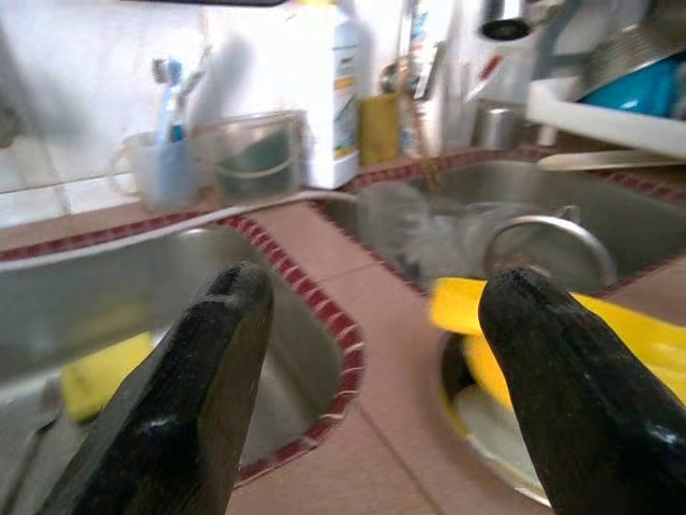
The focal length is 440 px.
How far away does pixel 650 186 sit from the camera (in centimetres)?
55.9

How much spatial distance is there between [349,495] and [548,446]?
0.153 metres

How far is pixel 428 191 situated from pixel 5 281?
1.675ft

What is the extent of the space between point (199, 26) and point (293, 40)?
0.106m

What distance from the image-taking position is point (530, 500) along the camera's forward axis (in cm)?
19.4

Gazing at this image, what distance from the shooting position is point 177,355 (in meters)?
0.065

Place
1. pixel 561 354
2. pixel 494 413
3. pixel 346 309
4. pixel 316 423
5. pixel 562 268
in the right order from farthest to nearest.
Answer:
pixel 562 268 > pixel 346 309 > pixel 316 423 > pixel 494 413 > pixel 561 354

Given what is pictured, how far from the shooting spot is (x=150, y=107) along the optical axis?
484 mm

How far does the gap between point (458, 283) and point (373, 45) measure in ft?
1.579

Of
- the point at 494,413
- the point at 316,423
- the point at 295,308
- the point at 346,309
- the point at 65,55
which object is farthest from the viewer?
the point at 65,55

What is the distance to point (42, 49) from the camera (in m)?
0.417

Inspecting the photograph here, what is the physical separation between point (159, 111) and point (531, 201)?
54.0 cm

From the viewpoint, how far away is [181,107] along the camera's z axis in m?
0.442

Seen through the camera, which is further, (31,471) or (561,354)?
(31,471)

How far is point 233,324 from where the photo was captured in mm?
73

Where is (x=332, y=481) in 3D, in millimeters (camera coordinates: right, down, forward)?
(-6, 109, 207)

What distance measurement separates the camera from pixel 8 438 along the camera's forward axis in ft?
1.354

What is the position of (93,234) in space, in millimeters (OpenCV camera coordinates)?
(-261, -21, 445)

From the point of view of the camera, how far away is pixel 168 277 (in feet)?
1.569

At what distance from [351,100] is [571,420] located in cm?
50.1

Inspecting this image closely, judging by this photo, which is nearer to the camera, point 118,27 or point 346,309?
point 346,309

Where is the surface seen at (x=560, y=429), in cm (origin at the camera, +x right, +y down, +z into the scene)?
(3.5, 2.9, 7.0)

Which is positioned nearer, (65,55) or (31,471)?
(31,471)
